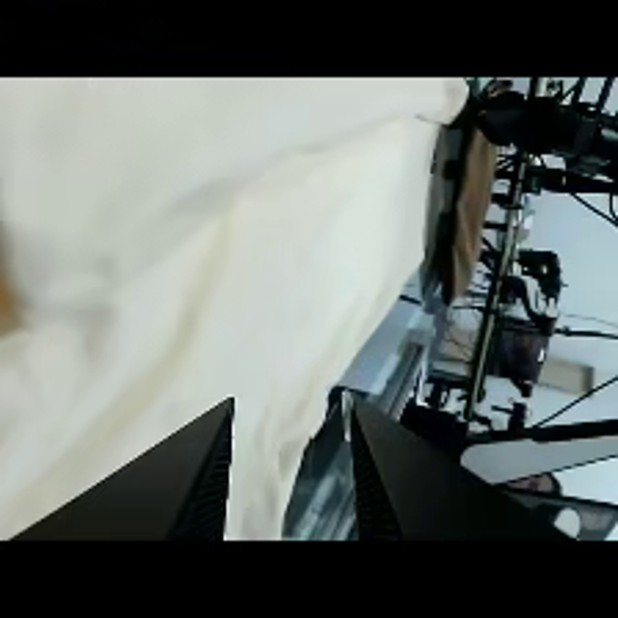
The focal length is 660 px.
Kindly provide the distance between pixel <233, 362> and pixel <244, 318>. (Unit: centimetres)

approximately 2.4 cm

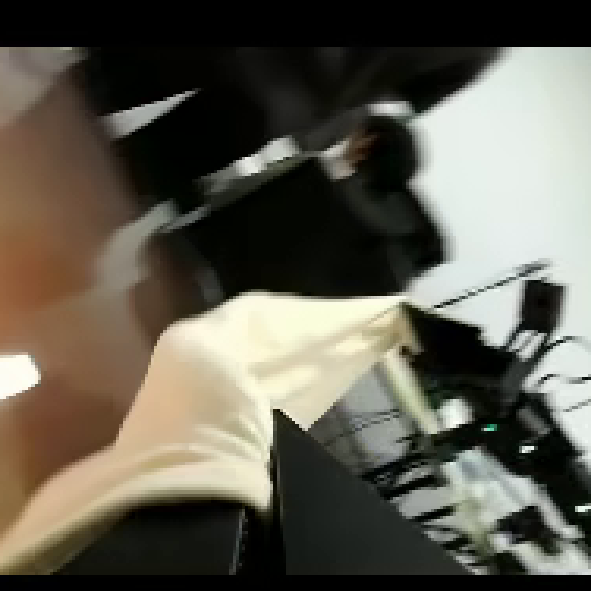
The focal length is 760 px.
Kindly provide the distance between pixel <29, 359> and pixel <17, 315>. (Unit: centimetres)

approximately 4.3 cm

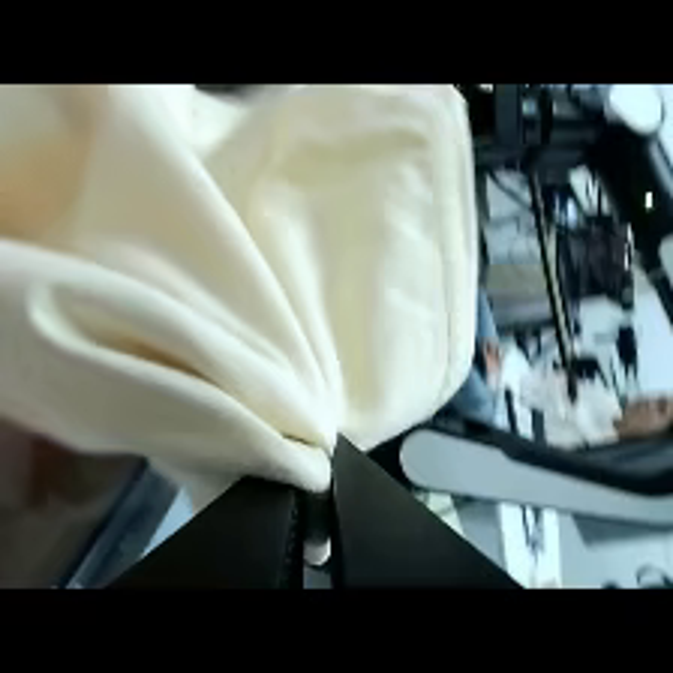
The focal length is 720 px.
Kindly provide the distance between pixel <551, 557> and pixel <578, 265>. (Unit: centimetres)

approximately 133.0 cm

